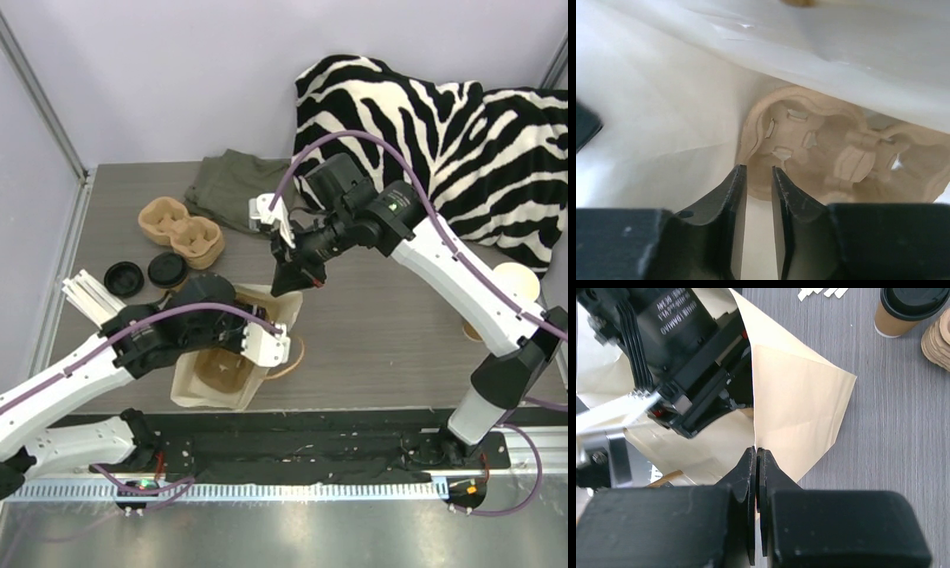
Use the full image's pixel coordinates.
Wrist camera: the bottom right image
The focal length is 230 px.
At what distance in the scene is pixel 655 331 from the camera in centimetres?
12.8

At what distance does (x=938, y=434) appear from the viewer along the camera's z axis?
15.13 inches

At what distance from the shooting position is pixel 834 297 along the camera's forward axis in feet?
1.420

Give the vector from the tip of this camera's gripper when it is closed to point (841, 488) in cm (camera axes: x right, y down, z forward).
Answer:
(14.1, 9.2, 25.8)

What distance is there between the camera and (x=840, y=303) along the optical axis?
43.0 centimetres

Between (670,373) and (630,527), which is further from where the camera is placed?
(670,373)

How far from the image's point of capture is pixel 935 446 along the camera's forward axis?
0.384 m

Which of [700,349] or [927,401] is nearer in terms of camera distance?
[700,349]

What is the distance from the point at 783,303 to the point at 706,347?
1.246ft

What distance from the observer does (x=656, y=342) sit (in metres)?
0.131

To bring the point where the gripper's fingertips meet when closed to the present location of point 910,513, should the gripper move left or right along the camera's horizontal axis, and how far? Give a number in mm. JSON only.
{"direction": "right", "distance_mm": 24}

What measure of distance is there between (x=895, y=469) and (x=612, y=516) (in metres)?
0.443

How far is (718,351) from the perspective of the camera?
0.142 m

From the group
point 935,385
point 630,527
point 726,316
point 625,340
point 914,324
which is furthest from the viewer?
point 935,385

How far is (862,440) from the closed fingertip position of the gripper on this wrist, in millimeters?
313

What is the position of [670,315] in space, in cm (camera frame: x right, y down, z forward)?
(-5.3, -6.4, 12.8)

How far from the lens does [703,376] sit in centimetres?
14.6

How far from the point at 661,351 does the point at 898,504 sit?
0.459 ft

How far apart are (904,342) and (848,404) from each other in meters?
0.146

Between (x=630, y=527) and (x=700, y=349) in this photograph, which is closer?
(x=630, y=527)

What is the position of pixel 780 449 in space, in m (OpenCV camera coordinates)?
(0.012, 0.016, 0.166)

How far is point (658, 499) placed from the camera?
34 mm

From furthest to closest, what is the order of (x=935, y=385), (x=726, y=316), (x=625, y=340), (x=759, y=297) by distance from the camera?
(x=759, y=297) → (x=935, y=385) → (x=726, y=316) → (x=625, y=340)

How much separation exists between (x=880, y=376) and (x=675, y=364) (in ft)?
1.250

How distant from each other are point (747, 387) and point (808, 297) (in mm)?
365

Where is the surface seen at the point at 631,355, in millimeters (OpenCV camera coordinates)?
(-77, -42, 132)

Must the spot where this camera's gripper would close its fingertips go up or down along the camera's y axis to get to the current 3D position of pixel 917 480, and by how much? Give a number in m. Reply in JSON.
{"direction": "down", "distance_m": 0.072}
